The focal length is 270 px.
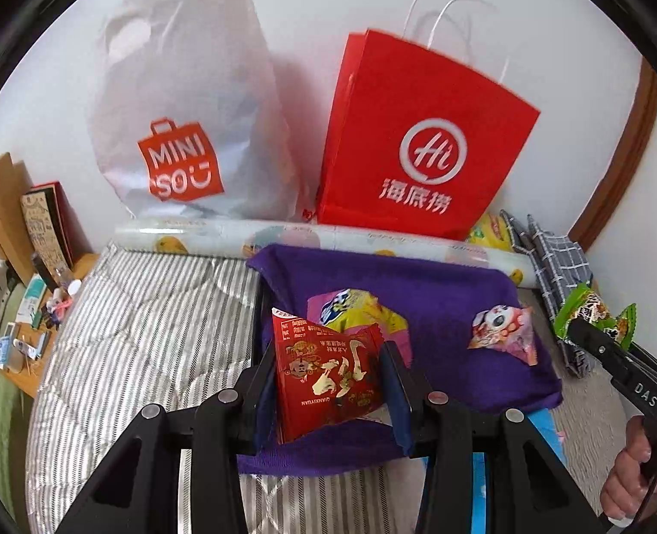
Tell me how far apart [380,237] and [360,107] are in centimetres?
14.9

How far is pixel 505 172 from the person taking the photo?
0.276 metres

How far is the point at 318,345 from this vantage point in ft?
0.335

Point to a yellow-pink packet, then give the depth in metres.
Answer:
(358, 309), 0.197 metres

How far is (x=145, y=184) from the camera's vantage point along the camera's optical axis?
23.8 centimetres

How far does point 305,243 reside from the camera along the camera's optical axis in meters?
0.281

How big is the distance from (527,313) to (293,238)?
0.285 meters

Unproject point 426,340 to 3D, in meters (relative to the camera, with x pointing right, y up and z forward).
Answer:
(0.104, -0.078, 0.261)

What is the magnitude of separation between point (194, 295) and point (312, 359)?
20.4 cm

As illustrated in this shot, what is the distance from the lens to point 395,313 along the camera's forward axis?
252mm

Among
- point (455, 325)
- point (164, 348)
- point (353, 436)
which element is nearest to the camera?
point (353, 436)

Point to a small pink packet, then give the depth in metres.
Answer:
[505,331], 0.243 metres

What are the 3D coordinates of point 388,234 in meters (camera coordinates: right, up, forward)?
(0.071, 0.040, 0.309)

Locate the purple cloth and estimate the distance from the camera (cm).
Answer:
(440, 288), 31.9 cm

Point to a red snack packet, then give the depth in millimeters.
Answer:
(328, 378), 92 millimeters

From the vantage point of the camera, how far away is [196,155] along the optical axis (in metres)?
0.227

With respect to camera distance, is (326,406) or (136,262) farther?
(136,262)

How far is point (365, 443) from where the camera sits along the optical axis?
0.153 meters

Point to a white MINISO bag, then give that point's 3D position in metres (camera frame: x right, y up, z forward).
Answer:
[186, 129], at (-0.135, 0.133, 0.202)

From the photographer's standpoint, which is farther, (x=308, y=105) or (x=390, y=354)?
(x=308, y=105)

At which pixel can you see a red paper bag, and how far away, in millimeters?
(419,137), 263 millimeters

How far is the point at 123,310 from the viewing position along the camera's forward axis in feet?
0.701

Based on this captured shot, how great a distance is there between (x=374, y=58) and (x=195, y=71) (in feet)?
0.544
